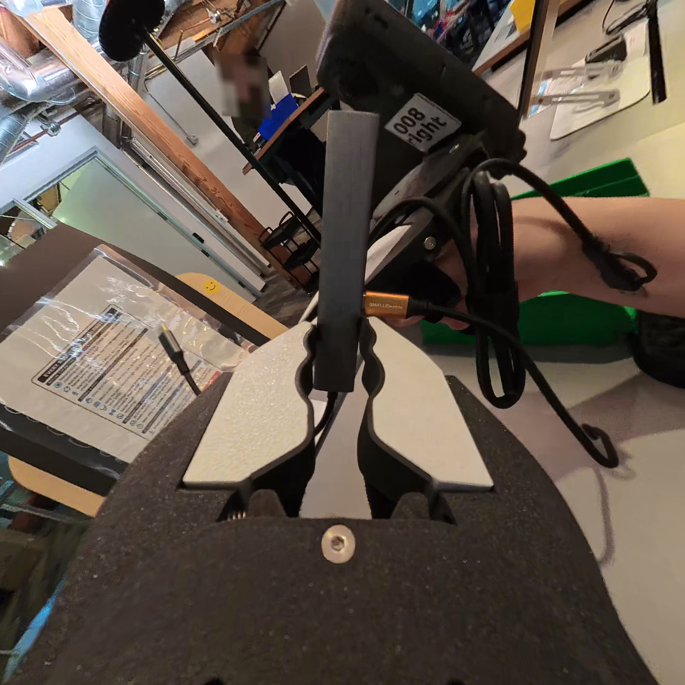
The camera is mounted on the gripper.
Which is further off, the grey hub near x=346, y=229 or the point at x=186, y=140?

the point at x=186, y=140

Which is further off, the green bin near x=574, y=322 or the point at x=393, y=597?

the green bin near x=574, y=322

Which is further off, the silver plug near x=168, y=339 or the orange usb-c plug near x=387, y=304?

the silver plug

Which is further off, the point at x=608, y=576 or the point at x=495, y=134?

the point at x=608, y=576

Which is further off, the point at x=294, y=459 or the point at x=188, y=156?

the point at x=188, y=156

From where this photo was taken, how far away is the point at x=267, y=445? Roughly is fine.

0.07 meters

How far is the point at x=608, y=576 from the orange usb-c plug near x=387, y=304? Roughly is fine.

0.28 meters

